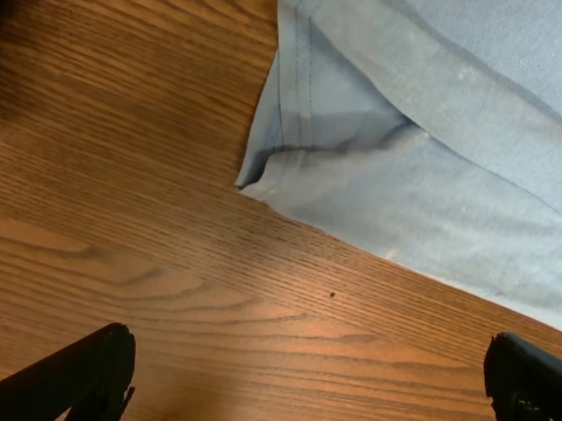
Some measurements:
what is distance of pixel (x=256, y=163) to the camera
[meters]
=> ~0.197 m
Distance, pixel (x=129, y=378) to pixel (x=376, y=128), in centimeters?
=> ~15.2 cm
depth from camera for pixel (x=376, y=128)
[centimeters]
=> ~19.1 cm
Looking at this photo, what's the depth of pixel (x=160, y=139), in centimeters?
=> ~20.4 cm
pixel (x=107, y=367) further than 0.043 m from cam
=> Yes
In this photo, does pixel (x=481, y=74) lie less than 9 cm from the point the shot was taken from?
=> No
